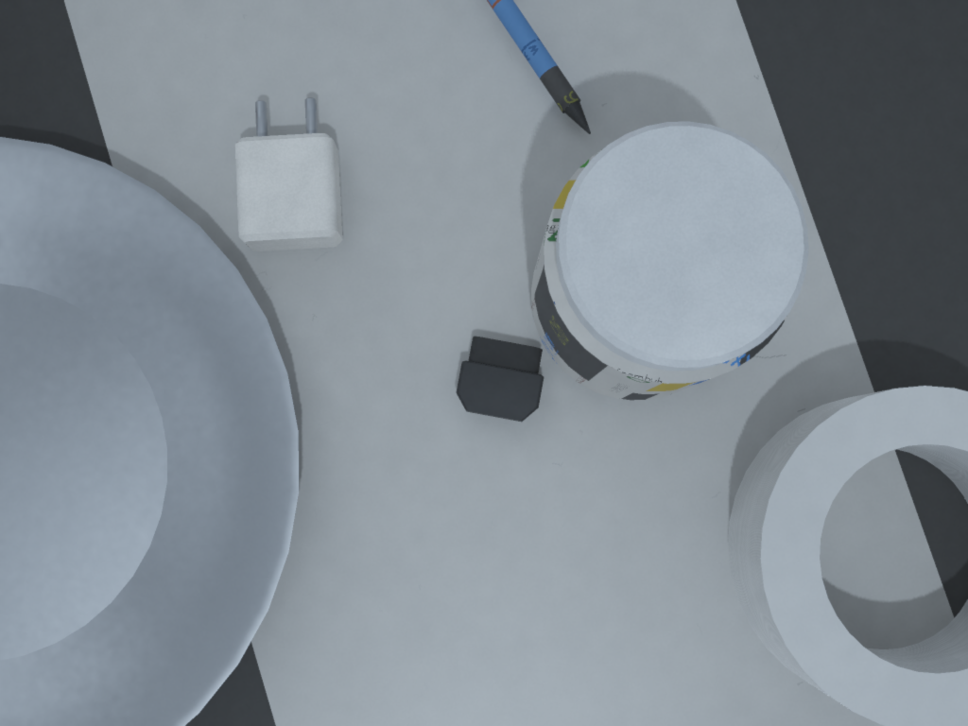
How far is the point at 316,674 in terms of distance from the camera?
40.6cm

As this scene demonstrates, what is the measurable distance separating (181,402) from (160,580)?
0.218 ft

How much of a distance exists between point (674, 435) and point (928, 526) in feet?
0.337

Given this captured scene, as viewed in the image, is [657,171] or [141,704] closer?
[657,171]

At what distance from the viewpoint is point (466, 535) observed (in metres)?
0.411

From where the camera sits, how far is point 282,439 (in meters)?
0.394

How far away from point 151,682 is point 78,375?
11.8 centimetres

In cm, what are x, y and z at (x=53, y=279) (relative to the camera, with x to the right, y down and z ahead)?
(-16.4, -3.2, 41.4)

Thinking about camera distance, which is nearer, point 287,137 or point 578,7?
point 287,137

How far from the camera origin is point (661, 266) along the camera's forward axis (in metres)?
0.314

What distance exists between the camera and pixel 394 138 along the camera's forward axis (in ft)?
1.398

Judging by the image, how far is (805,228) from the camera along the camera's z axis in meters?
0.317

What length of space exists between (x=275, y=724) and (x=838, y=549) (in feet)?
0.727

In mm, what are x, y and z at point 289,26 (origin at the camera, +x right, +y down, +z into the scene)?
(-77, -133, 430)

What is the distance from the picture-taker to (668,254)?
314 mm

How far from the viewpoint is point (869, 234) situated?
42.5 centimetres
